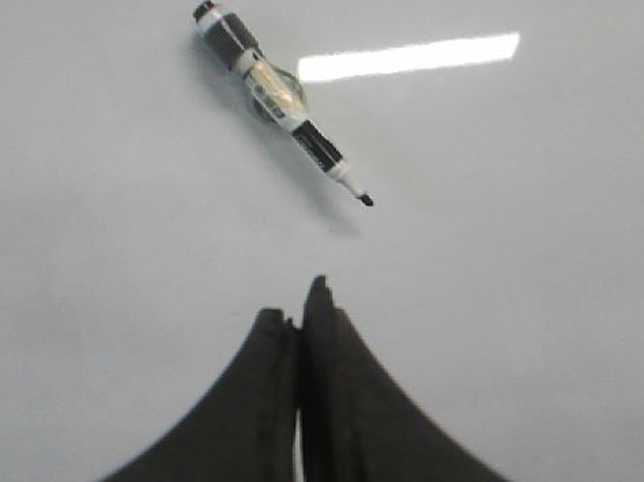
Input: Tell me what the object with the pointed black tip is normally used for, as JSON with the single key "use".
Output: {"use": "writing or drawing"}
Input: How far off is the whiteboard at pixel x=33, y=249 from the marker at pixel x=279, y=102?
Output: 6.5 inches
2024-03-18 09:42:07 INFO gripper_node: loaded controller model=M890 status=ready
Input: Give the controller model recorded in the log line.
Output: M890
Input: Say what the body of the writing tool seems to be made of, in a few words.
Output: Plastic, by the look of it
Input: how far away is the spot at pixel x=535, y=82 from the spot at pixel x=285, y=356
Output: 12.8 inches
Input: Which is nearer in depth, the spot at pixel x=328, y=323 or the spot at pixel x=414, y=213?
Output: The spot at pixel x=328, y=323
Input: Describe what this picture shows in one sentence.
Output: A black and white marker with its tip exposed sits against a pale, glossy surface with a bright strip of reflected light, while dark gripper fingers reach in from the bottom.
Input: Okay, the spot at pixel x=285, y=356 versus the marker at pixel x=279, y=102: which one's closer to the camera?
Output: The spot at pixel x=285, y=356
